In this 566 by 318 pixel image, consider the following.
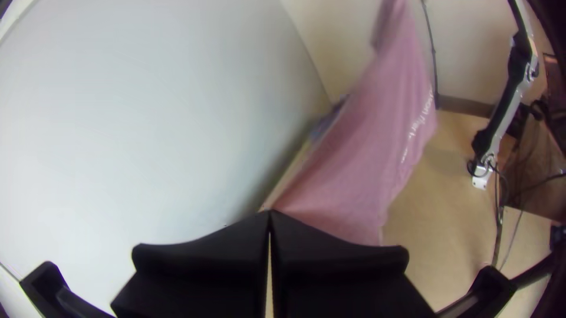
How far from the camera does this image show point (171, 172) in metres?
0.66

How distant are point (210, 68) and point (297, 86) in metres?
0.51

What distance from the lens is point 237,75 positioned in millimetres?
768

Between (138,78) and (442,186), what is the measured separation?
3.193 feet

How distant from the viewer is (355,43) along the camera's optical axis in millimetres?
901

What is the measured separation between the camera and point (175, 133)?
0.65 metres

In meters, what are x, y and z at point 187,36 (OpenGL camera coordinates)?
(-0.295, 0.458, -0.590)

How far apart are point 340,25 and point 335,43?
11.7 centimetres

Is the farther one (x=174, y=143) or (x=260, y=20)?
(x=260, y=20)

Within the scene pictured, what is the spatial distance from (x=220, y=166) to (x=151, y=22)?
0.62m

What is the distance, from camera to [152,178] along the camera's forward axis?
0.62 meters

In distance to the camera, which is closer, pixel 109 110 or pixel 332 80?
pixel 109 110

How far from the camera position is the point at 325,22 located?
0.88m

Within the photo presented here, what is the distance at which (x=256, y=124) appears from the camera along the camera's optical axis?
2.904ft

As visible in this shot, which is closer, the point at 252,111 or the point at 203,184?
the point at 203,184

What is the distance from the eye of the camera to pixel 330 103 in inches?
49.95

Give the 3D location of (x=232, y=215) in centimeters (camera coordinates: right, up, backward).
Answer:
(-16.1, -23.3, -87.6)
